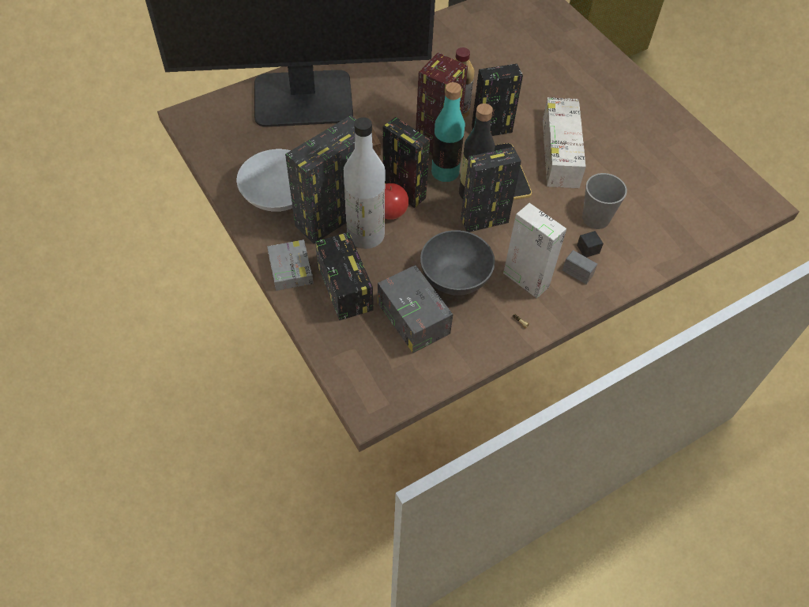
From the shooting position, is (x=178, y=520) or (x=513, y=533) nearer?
(x=513, y=533)

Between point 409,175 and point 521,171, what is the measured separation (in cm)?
27.0

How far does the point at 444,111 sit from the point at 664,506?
1.183m

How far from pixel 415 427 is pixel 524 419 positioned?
0.975 ft

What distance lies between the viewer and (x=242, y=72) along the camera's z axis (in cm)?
295.5

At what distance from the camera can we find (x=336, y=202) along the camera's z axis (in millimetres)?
1571

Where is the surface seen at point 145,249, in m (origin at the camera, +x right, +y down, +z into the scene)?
(-0.800, -0.167, 2.494)

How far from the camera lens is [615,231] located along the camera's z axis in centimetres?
165.0

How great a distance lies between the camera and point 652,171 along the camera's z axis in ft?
5.733

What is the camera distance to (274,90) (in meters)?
1.845

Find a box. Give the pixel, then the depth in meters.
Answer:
[321,179], 1.487 meters

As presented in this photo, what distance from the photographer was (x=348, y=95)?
6.043ft

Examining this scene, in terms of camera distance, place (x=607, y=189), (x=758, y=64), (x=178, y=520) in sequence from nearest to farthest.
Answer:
(x=607, y=189), (x=178, y=520), (x=758, y=64)

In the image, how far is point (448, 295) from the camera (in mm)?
1553

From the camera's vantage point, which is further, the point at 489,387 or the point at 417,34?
the point at 489,387

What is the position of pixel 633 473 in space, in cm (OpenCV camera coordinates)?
(58.3, 43.4, 205.5)

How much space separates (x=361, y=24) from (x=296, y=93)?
0.241 meters

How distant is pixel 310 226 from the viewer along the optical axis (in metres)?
1.570
